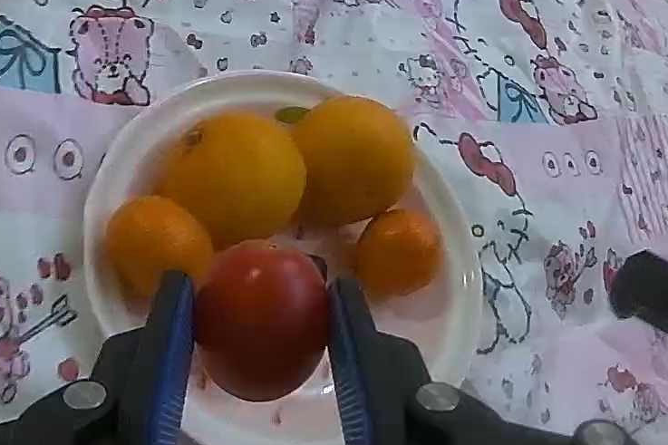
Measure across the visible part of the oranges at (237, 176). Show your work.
True span ≈ 5.8 cm
Opposite edges: (186, 132), (291, 222)
Span in pixels = √((291 − 186)² + (222 − 132)²) = 138 px
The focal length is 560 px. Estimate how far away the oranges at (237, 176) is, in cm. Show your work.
Depth = focal length × true span ÷ span in pixels = 560 × 5.8 ÷ 138 = 23.5 cm
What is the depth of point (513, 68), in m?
0.381
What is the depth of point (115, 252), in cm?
20.7
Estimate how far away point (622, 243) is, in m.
0.344
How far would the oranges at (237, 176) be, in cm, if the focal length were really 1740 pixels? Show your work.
Depth = focal length × true span ÷ span in pixels = 1740 × 5.8 ÷ 138 = 73.1 cm
